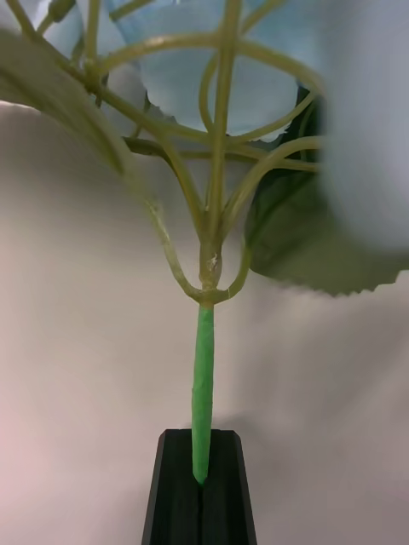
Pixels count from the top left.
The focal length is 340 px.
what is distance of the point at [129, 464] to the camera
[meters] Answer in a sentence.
From where the picture was taken, the point at [129, 464] is about 0.114 meters away.
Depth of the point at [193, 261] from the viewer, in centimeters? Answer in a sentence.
The distance between the lens and the point at [193, 261] is 11.6 centimeters.
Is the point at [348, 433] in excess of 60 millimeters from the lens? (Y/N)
Y
